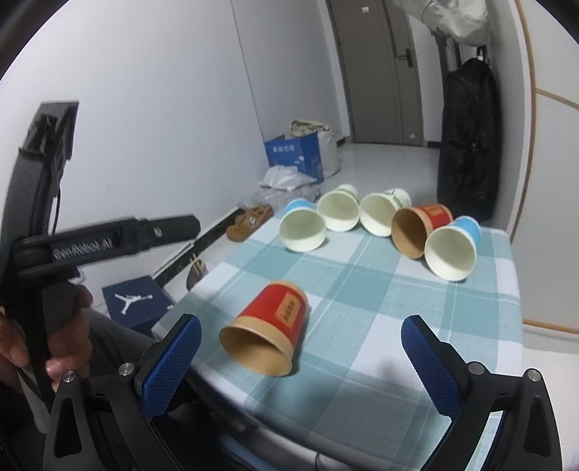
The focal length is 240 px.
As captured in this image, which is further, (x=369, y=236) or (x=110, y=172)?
(x=110, y=172)

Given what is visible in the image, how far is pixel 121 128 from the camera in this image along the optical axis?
803mm

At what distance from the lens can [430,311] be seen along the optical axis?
0.230 m

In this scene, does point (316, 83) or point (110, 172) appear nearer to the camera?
point (110, 172)

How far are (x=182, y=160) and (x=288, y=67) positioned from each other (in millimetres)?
1231

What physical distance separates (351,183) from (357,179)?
0.093 m

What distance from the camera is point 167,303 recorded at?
0.785m

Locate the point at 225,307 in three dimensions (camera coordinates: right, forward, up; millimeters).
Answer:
(-88, 308, -96)

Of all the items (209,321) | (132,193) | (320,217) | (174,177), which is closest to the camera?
(209,321)

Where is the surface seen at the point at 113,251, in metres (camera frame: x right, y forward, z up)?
(-0.091, 0.099, -0.007)

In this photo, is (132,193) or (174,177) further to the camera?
(174,177)

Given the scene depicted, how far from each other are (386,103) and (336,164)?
1168 mm

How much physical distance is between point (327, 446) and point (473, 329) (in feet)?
0.631

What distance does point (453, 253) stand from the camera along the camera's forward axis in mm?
261

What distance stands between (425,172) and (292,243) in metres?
1.724

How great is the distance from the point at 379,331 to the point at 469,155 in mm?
483

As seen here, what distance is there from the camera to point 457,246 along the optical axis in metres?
0.249

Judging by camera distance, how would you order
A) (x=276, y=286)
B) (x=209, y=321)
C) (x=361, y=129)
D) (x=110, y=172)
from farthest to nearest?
(x=361, y=129)
(x=110, y=172)
(x=209, y=321)
(x=276, y=286)

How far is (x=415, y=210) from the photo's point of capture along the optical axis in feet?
0.938

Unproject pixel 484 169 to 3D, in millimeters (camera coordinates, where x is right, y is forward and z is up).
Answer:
(458, 416, 164)

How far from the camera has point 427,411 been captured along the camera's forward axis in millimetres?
140

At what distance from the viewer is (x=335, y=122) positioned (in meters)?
2.422

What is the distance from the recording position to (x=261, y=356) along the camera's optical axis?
222mm
